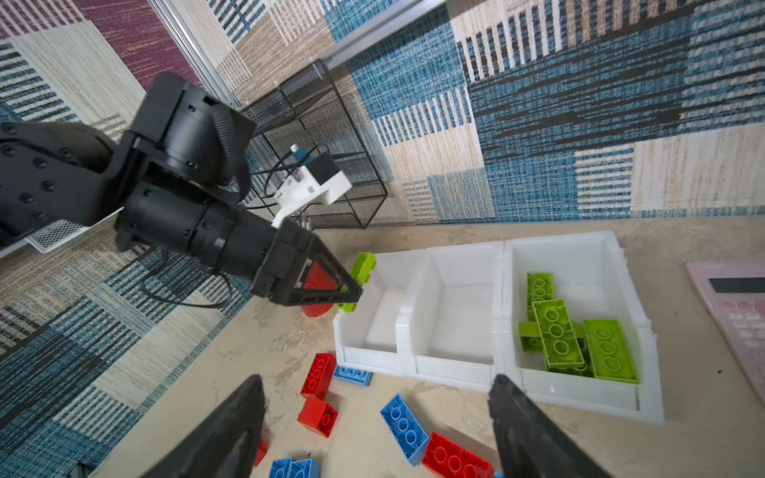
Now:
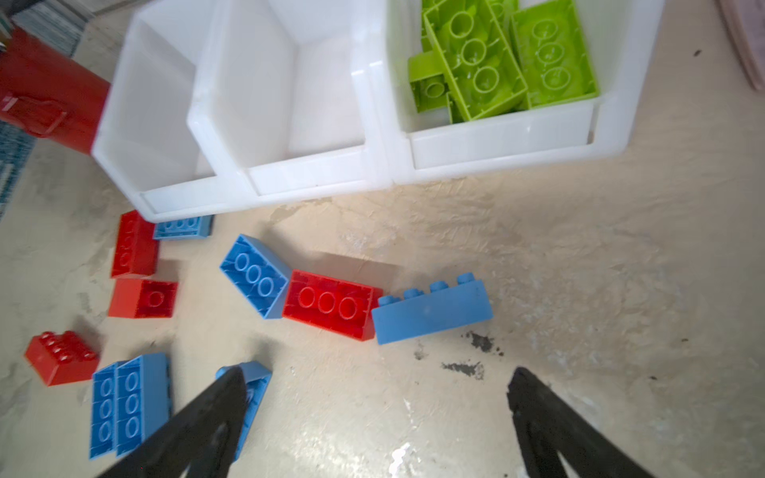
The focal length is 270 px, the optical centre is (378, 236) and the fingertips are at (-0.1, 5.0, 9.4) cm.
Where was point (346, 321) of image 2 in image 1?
out of view
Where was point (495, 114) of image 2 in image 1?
[574, 373]
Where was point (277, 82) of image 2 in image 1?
[433, 305]
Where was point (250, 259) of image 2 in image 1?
[402, 413]
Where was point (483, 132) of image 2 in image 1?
[568, 381]
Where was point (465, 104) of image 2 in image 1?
[547, 355]
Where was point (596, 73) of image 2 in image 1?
[636, 369]
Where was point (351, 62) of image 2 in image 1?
[492, 325]
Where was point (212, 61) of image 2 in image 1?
[412, 295]
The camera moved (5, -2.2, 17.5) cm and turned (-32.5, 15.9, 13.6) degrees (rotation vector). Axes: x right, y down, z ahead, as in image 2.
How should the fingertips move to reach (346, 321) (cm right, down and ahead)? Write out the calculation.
Same point in image 1: out of view, so can't triangulate
Depth by eye ≈ 17.3 cm
Right of the camera ≈ -2.0 cm
Down from the camera ≈ 5.1 cm
Offset = (right, down, depth) − fingertips = (-2.0, 5.1, 17.3) − (-0.1, 5.0, 9.4) = (-1.9, 0.1, 7.9) cm
Between the fingers? no
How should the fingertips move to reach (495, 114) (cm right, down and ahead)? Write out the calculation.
Same point in image 1: (574, 373)
Lens distortion: small, but non-square pixels can throw off triangulation
Depth by eye ≈ 14.9 cm
Right of the camera ≈ 6.5 cm
Down from the camera ≈ -6.3 cm
Offset = (right, down, depth) − fingertips = (6.5, -6.3, 14.9) − (-0.1, 5.0, 9.4) = (6.6, -11.3, 5.5) cm
Between the fingers? no
